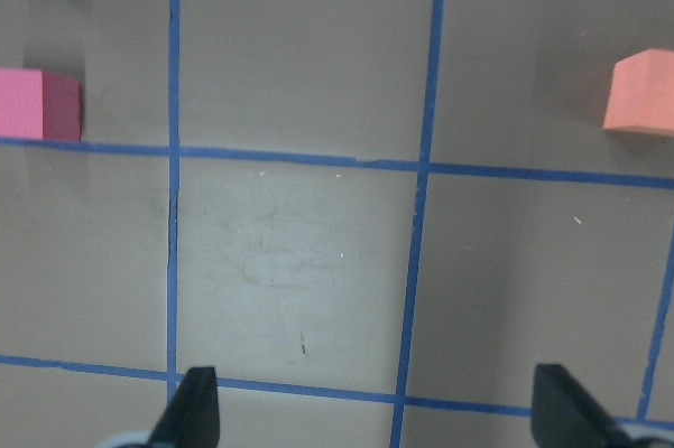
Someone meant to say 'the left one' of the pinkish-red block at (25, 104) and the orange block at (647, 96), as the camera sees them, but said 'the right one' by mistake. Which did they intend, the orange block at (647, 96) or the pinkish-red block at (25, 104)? The pinkish-red block
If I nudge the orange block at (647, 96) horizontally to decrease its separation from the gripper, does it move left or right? Left
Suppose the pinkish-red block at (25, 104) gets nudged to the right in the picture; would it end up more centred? Yes
